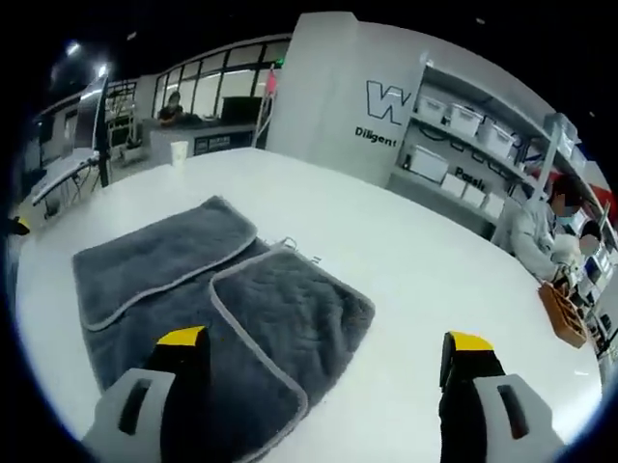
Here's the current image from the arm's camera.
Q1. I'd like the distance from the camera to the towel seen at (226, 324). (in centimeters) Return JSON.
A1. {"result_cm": 17.9}

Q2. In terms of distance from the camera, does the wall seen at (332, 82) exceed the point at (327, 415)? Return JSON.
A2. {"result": true}

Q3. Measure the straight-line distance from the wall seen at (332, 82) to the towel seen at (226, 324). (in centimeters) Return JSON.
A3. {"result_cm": 268.7}

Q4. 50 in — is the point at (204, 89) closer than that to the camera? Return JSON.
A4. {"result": false}

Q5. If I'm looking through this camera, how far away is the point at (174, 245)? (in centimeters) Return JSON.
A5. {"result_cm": 25.2}

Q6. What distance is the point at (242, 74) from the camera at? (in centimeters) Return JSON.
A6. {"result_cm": 274.5}

